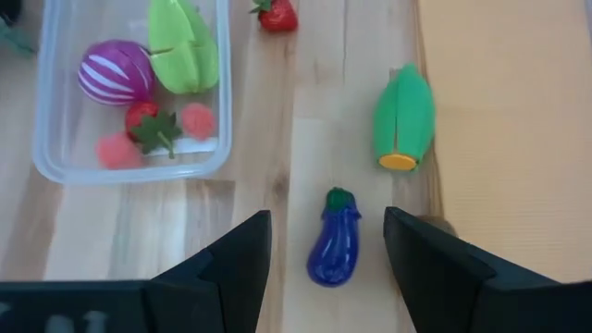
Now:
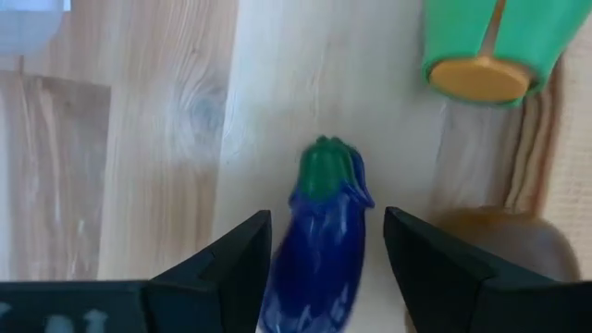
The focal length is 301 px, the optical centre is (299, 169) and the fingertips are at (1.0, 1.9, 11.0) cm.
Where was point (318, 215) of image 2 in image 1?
[335, 221]
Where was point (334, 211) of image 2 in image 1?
[341, 219]
